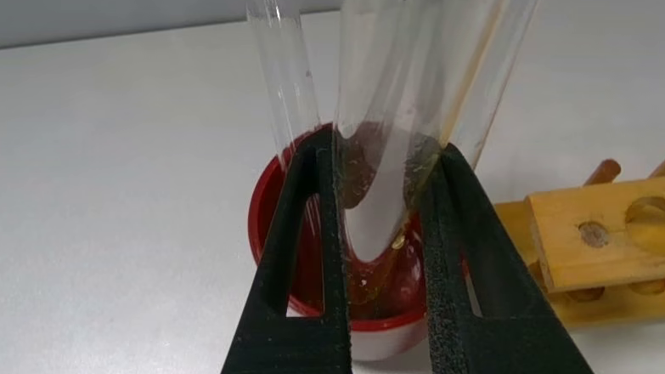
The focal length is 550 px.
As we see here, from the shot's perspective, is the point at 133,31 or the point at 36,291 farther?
the point at 133,31

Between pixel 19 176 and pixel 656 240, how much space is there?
1.058 feet

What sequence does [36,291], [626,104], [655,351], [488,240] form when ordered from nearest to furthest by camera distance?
1. [488,240]
2. [655,351]
3. [36,291]
4. [626,104]

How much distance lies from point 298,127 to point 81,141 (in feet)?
0.430

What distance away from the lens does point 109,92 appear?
0.341 metres

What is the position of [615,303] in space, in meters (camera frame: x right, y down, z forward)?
(0.128, 0.053, 0.249)

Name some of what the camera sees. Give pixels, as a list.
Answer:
- clear test tube (422, 34)

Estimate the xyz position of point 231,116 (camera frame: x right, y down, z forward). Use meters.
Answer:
(-0.061, -0.043, 0.327)

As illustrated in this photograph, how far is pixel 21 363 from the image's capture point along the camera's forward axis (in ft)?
0.877

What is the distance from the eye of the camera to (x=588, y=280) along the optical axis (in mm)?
182

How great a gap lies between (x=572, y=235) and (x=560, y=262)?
11 mm

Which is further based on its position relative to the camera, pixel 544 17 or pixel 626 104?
pixel 544 17

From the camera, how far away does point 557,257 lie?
0.185m

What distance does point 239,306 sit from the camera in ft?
0.898

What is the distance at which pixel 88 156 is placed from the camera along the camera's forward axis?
321 mm

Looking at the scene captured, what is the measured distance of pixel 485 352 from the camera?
0.076 meters

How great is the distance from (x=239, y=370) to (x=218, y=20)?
0.325 m

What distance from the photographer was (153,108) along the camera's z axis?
33.4 centimetres
